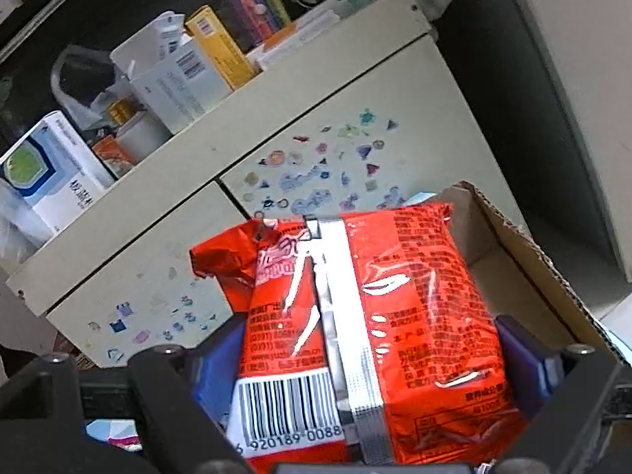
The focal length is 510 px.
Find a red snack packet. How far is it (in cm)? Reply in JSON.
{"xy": [376, 293], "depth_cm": 12.3}
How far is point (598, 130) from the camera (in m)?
0.496
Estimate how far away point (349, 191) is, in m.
0.543
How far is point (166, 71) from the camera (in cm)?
43.4
